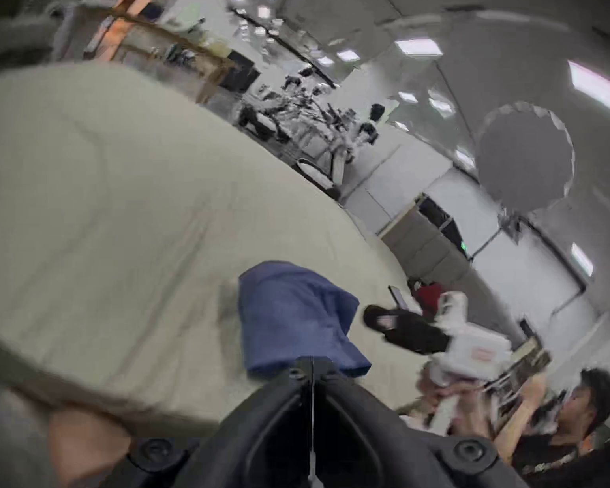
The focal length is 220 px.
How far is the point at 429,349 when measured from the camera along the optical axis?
23.7 centimetres

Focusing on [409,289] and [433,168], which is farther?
[433,168]

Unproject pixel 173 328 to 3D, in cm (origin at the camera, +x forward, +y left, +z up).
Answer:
(17.9, 12.5, -7.8)

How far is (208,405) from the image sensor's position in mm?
149

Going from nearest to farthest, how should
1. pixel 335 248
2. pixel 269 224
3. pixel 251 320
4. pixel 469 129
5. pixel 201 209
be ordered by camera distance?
1. pixel 251 320
2. pixel 201 209
3. pixel 269 224
4. pixel 335 248
5. pixel 469 129

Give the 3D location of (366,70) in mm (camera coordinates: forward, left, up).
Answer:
(4712, -1570, 4694)

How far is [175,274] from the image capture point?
0.225 meters

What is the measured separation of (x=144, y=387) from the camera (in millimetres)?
122

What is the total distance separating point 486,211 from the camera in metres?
5.796

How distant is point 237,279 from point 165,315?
0.122 metres

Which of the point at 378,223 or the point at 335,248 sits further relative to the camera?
the point at 378,223

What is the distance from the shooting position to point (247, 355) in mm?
209

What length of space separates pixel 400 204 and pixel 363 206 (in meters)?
0.649

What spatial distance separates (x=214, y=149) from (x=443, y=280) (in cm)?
121.8

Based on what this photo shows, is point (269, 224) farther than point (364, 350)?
Yes

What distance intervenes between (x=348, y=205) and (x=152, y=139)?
3.518 m

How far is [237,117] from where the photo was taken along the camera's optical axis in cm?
337.7

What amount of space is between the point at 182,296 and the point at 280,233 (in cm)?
30.2

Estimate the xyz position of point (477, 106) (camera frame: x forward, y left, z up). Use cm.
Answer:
(467.8, -518.0, 437.4)

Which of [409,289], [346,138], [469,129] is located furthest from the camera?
[469,129]

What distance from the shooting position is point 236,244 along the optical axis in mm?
349

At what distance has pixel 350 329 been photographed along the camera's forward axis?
1.332 ft

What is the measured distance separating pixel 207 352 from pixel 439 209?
493.3cm
